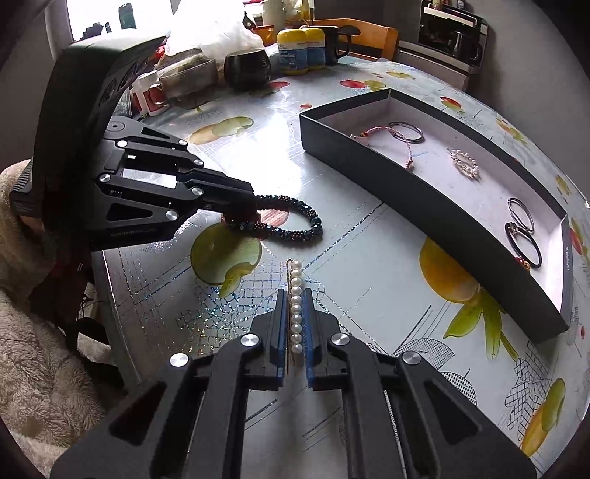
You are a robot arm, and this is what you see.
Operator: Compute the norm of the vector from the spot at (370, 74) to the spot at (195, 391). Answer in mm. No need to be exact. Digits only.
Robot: 599
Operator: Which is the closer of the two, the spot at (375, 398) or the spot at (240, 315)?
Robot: spot at (375, 398)
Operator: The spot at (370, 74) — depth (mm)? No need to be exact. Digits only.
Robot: 400
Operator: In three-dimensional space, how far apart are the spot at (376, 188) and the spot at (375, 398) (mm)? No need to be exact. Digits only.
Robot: 155
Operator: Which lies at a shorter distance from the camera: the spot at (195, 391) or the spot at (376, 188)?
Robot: spot at (195, 391)
